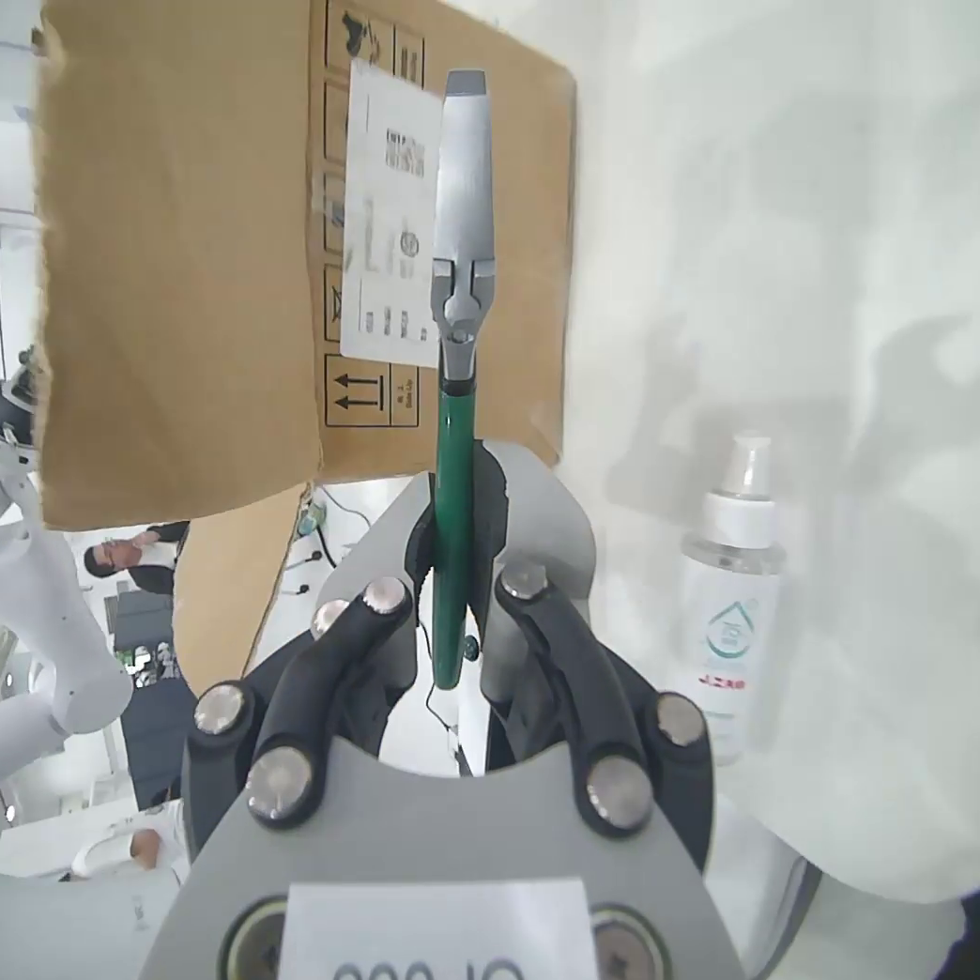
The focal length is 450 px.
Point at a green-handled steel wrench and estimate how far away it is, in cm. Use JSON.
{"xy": [462, 263], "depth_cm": 9.0}
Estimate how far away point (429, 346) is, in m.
0.221
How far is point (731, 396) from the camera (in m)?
0.195
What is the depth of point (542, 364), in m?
0.265
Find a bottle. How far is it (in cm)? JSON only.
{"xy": [733, 562], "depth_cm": 17.3}
